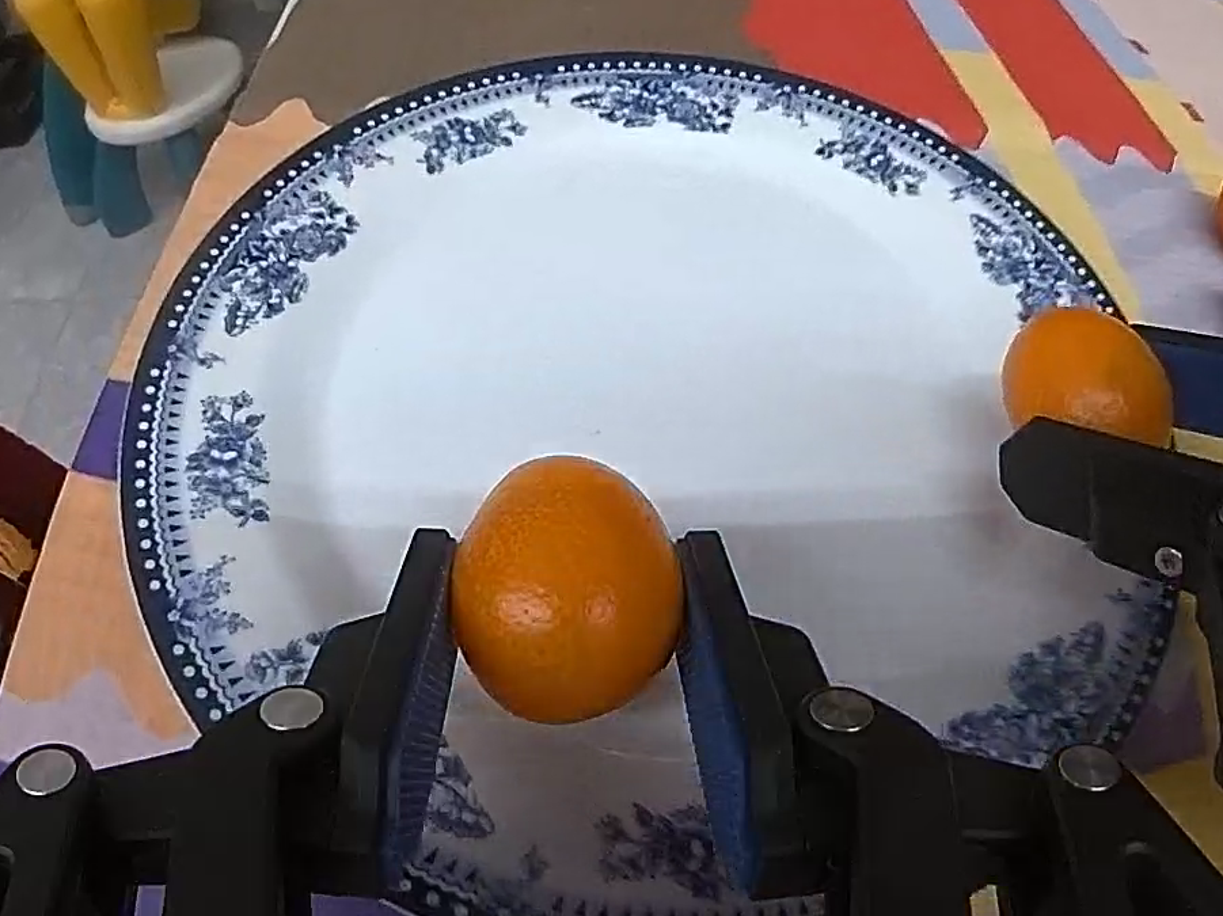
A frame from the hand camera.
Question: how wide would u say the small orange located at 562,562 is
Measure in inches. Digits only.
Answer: 1.2

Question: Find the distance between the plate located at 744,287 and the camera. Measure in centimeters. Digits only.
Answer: 18.7

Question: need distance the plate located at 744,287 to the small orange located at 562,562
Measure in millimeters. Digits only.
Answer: 104

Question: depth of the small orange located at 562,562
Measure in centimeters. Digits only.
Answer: 9.9

